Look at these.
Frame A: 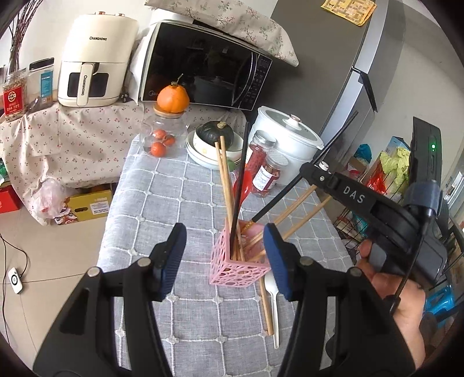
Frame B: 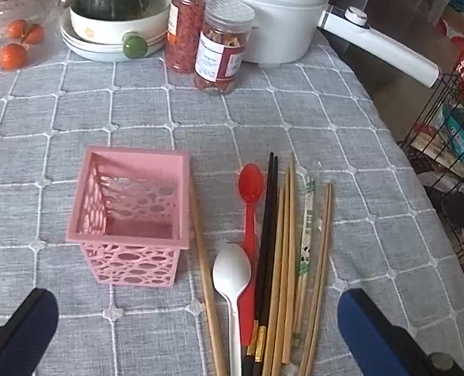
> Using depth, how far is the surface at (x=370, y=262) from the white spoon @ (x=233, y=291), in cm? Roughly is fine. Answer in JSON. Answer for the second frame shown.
{"value_cm": 16}
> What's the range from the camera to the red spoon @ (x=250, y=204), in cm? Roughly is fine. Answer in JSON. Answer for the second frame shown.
{"value_cm": 33}
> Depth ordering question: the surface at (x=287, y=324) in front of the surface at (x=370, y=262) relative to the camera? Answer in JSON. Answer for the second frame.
{"value": true}
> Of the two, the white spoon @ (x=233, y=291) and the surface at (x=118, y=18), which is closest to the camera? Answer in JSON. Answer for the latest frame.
{"value": "white spoon @ (x=233, y=291)"}
